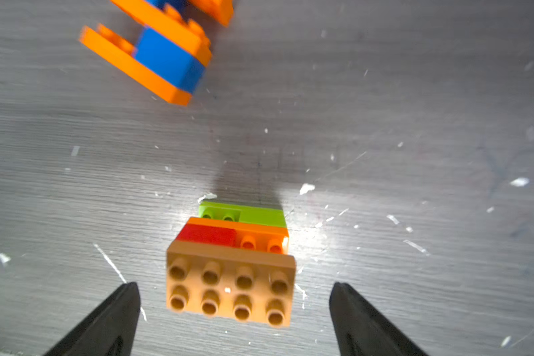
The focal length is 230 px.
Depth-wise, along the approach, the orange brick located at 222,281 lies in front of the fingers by 0.4 in.
